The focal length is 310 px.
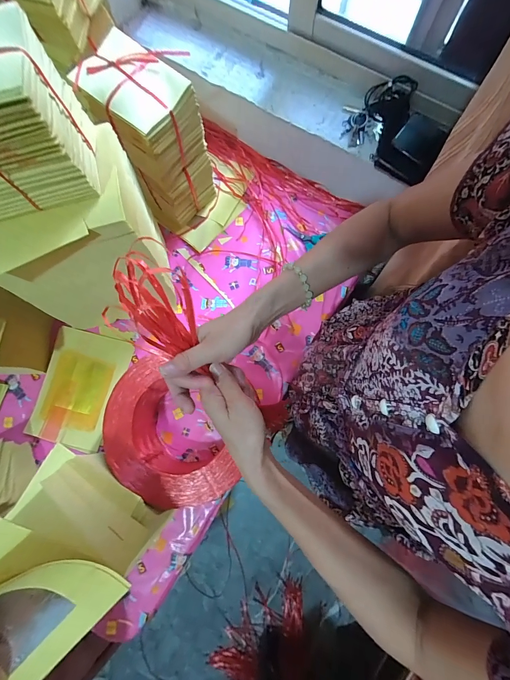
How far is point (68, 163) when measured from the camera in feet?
1.173

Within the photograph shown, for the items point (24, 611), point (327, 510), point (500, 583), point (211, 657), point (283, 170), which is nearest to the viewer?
point (500, 583)

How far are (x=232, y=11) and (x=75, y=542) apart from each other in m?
0.949

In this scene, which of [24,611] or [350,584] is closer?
[350,584]

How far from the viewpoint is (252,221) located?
721mm

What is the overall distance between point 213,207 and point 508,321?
661 mm

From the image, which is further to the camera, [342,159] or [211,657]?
[211,657]

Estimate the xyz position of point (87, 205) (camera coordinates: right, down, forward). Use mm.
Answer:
(-222, -177, 409)

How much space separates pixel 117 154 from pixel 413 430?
0.526 metres

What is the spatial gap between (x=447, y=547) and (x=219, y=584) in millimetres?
1354

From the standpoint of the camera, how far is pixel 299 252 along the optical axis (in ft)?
2.240

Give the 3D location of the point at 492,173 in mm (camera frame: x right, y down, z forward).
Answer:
(178, -125, 233)

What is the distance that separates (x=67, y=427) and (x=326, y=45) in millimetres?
888

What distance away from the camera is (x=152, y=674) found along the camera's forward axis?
1.150m

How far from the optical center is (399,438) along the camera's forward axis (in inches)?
8.82

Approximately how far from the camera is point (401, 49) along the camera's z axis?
50.8cm

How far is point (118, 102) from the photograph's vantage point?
0.487 metres

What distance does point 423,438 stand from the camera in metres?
0.209

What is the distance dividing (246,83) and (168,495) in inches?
31.89

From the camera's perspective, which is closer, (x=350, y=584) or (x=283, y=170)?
(x=350, y=584)

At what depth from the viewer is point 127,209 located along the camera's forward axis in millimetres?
433

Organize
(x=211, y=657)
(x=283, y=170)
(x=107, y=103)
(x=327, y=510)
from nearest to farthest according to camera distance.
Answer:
(x=327, y=510), (x=107, y=103), (x=283, y=170), (x=211, y=657)

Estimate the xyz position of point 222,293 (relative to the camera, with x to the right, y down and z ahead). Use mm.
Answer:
(-72, -104, 692)
